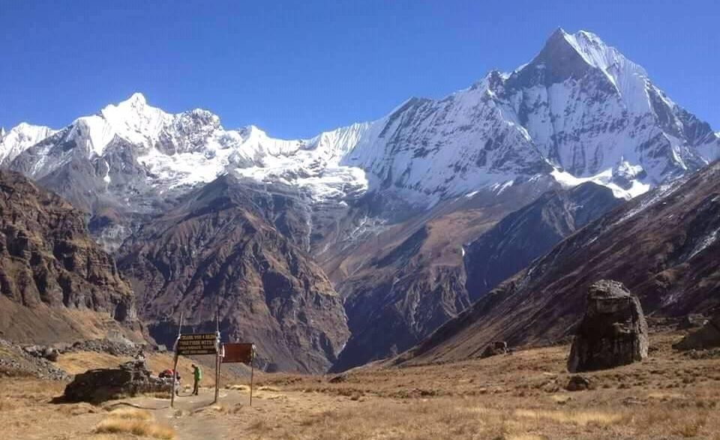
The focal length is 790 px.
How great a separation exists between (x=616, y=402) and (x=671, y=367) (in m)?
13.9

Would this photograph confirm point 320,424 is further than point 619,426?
Yes

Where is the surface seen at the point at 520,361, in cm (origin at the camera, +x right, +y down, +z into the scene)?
(1442, 1276, 7081)

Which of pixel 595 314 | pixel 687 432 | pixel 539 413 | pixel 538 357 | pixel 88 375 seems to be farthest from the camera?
pixel 538 357

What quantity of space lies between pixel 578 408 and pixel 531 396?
26.0ft

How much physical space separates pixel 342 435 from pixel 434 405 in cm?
905

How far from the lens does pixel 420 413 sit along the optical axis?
107ft

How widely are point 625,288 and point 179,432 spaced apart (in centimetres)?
4019

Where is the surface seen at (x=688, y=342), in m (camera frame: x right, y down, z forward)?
(22.47, 8.35, 53.75)

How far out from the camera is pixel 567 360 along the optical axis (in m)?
59.2

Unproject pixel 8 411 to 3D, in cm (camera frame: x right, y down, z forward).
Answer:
(-1494, 816, 3344)

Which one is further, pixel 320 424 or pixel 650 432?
pixel 320 424

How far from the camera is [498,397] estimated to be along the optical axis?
39.3 meters

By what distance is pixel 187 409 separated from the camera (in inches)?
1503

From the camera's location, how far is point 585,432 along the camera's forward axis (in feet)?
80.6

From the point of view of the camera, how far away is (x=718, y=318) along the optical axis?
173 ft

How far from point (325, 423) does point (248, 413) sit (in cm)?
758

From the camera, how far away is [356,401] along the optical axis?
43.5 meters

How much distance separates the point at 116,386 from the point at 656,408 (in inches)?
1024

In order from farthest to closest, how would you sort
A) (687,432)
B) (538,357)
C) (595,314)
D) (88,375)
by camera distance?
(538,357) → (595,314) → (88,375) → (687,432)

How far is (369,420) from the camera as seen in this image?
30359mm

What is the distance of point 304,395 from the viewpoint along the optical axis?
159ft

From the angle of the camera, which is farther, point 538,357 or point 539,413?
point 538,357
